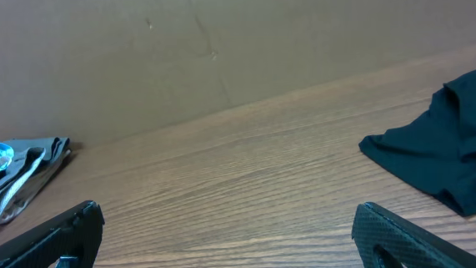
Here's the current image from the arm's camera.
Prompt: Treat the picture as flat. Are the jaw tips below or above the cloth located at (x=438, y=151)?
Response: below

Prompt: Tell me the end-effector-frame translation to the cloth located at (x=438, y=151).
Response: right 9.6 in; down 3.8 in; forward 7.8 in

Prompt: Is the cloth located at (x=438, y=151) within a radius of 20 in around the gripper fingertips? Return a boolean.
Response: true

